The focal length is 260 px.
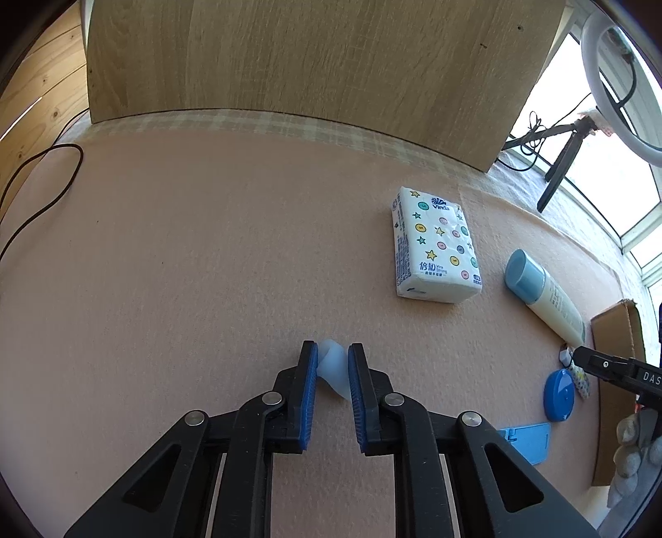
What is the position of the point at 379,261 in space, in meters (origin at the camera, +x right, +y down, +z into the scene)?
(0.031, -0.013, 0.165)

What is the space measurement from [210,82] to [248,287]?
0.767ft

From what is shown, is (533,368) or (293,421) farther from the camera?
(533,368)

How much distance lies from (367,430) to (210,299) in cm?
10.6

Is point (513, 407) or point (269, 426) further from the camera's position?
point (513, 407)

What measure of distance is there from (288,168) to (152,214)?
111 millimetres

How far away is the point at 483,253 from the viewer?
0.195 m

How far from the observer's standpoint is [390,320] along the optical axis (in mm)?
149

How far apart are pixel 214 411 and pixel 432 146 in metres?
0.319

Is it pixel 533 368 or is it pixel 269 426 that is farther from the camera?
pixel 533 368

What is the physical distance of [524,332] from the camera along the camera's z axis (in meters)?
0.170

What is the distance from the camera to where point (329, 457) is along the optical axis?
108mm

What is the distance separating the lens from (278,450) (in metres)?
0.065

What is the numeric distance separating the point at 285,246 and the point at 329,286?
0.037 meters

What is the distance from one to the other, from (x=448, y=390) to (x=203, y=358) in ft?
0.470

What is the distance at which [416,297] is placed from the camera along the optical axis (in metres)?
0.153

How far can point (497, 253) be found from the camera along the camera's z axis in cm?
20.1

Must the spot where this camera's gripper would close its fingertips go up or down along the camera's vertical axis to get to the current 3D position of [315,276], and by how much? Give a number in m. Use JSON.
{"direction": "up", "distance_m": 0.038}

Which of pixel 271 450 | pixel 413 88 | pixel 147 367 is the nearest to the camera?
pixel 271 450

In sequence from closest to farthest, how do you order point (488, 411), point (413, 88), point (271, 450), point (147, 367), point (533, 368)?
point (271, 450)
point (147, 367)
point (488, 411)
point (533, 368)
point (413, 88)

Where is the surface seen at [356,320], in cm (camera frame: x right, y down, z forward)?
(1.4, 2.2, 14.4)

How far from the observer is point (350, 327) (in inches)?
5.58

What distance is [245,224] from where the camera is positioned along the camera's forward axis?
156 mm

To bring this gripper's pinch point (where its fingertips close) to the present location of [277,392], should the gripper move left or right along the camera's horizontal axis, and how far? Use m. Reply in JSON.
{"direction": "left", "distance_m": 0.018}

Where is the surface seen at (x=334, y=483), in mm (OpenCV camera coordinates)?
(1, 104, 102)

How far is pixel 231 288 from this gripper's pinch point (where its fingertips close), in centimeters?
6.5

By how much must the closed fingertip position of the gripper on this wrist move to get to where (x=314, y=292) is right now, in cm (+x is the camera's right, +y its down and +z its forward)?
(-1.0, -2.9, 1.6)
